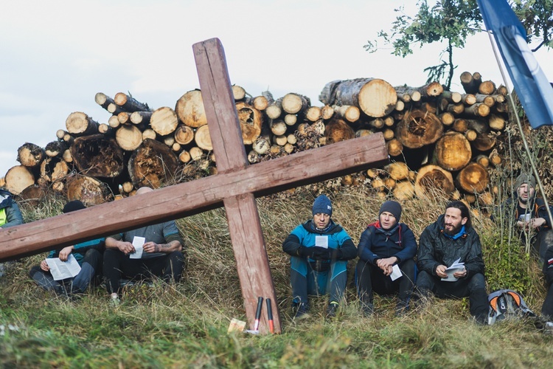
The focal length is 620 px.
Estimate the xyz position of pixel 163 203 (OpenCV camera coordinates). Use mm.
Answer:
(-809, 134, 4402)

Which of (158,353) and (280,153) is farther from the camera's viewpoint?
(280,153)

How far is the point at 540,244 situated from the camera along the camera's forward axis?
21.1ft

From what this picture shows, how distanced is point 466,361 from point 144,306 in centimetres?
270

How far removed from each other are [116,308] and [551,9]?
26.7ft

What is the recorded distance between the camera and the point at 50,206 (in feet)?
28.5

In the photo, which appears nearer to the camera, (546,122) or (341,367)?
(341,367)

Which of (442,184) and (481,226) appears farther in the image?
(442,184)

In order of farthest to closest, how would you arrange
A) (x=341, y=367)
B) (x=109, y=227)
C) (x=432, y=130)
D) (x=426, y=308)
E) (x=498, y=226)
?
(x=432, y=130) → (x=498, y=226) → (x=426, y=308) → (x=109, y=227) → (x=341, y=367)

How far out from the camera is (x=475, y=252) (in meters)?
5.73

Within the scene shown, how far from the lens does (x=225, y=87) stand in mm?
4422

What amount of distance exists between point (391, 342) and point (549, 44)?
7.25 meters

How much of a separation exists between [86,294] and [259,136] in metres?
3.52

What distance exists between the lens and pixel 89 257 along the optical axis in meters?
6.16

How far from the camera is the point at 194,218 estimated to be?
25.2 ft

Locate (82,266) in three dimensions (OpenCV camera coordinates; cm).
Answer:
(-191, 80, 607)

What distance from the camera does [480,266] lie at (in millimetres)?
5656

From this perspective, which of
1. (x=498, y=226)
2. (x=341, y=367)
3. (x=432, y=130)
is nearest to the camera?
(x=341, y=367)

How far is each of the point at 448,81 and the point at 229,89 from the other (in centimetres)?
770

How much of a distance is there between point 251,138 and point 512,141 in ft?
11.7

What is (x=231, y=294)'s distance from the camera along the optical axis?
19.4ft

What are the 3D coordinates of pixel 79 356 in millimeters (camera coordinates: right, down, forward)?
(-1035, 900, 3232)

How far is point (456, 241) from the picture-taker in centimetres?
582
